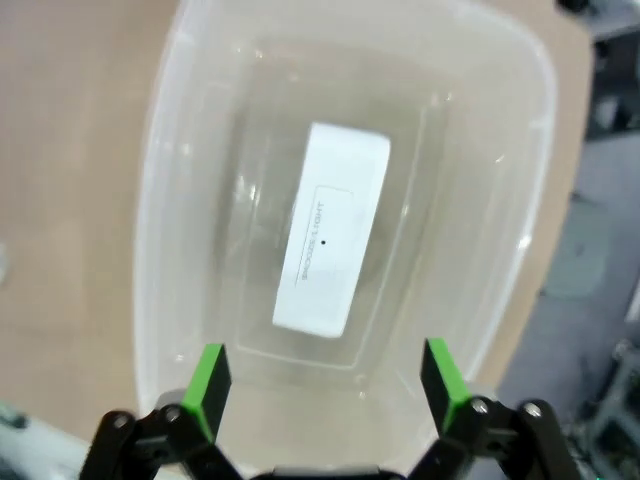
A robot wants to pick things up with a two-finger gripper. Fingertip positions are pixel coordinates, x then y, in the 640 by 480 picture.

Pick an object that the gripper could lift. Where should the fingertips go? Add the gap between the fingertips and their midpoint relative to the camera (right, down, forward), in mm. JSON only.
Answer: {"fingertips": [[277, 217], [375, 237]], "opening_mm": 68, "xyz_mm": [4, -14, 246]}

